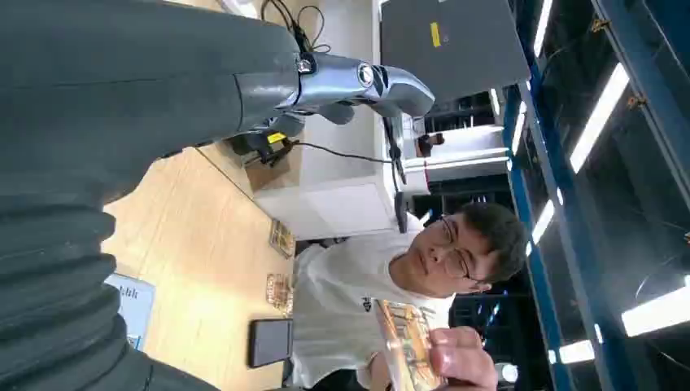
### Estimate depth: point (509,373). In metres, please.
1.73 meters

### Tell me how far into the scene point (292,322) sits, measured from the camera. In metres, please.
0.69 meters

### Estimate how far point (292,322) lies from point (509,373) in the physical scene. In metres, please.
1.53 meters

